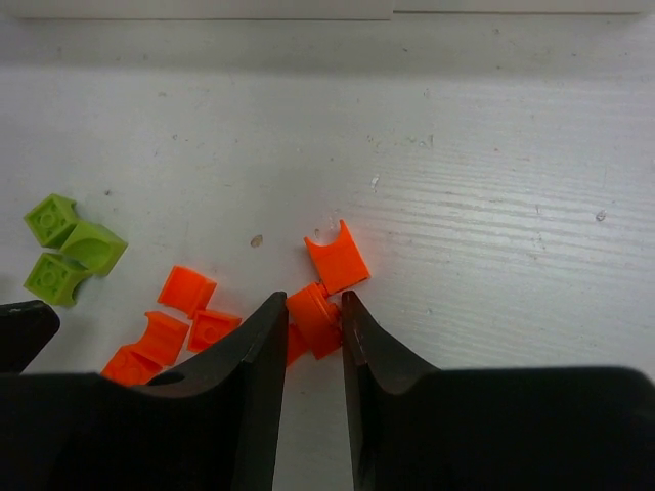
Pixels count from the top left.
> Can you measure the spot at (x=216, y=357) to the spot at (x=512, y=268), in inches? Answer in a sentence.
I get 4.4 inches.
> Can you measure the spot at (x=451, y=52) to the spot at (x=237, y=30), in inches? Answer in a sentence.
I get 3.6 inches.
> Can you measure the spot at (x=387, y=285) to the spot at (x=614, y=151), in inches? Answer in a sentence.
I get 3.8 inches.
